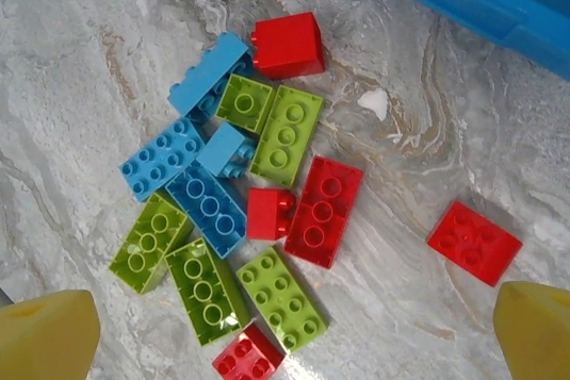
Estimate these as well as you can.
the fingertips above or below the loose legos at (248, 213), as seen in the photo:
below
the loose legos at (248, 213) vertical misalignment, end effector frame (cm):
7.5 down
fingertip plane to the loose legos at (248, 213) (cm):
14.8
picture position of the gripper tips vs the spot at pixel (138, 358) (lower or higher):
higher
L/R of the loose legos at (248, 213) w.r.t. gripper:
left
